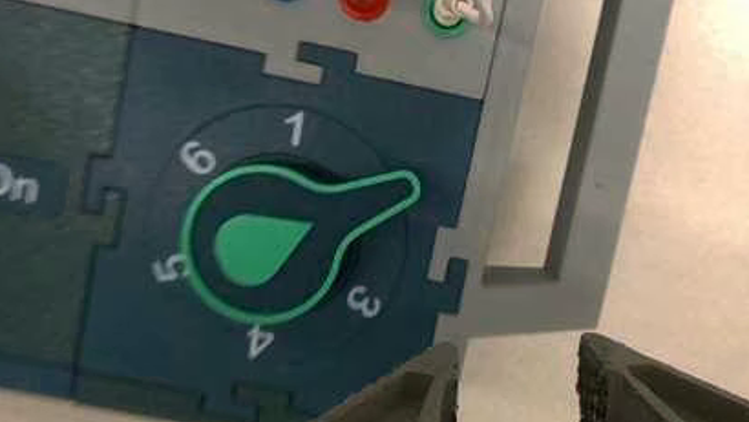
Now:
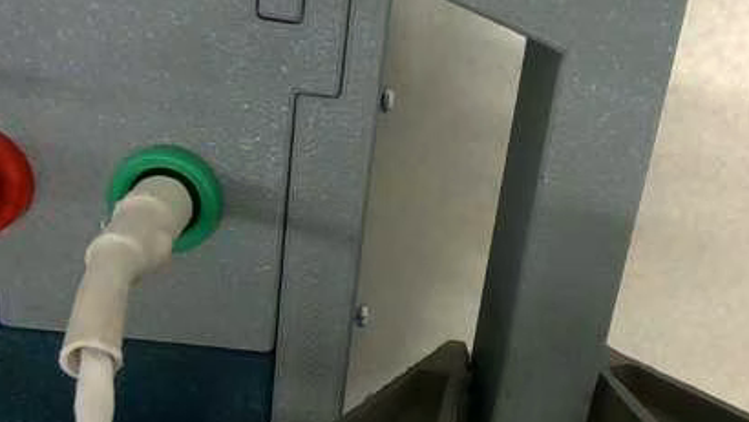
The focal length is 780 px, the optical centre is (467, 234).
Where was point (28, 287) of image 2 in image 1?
[373, 53]
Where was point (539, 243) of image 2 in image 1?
[614, 55]
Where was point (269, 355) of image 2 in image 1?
[481, 101]
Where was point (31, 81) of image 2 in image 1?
out of view
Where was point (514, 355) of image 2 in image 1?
[599, 116]
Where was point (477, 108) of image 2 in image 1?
[559, 79]
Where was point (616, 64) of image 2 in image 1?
out of view
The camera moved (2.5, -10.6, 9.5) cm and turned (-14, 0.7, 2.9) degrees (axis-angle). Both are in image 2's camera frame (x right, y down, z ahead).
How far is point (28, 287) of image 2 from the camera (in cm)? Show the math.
Same point in image 1: (373, 53)
Lens distortion: small
Corrected for the turn = (373, 53) rotated by (14, -0.7, -2.9) degrees = (339, -159)
Disparity in y = -159 - 287 = -446 px
Pixels from centre = -159 - 234 = -393 px
Depth = (focal length × move down - pixels from centre × move ahead) / disparity = (780 × (-10.6) - (-393) × 9.5) / (-446) = (-8268 - (-3733.5)) / (-446) = -4534.5 / (-446) = 10.2 cm
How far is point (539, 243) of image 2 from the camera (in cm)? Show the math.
Same point in image 1: (614, 55)
Lens distortion: small
Corrected for the turn = (614, 55) rotated by (14, -0.7, -2.9) degrees = (602, -169)
Disparity in y = -169 - 243 = -412 px
Pixels from centre = -169 - 234 = -403 px
Depth = (focal length × move down - pixels from centre × move ahead) / disparity = (780 × (-10.6) - (-403) × 9.5) / (-412) = (-8268 - (-3828.5)) / (-412) = -4439.5 / (-412) = 10.8 cm
